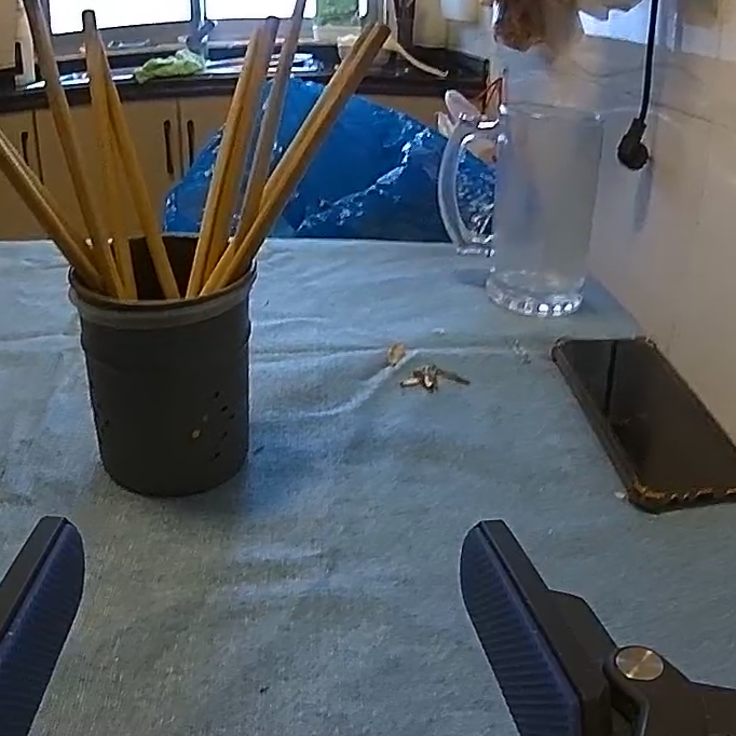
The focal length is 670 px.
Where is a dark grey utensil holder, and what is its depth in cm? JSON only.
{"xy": [166, 385], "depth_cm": 27.3}
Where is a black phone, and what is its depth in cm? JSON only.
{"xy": [650, 421], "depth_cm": 33.1}
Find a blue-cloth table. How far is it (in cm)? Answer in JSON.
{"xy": [283, 685], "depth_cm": 21.1}
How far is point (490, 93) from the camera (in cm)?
128.6
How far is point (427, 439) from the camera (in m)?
0.339
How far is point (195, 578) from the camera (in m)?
0.257
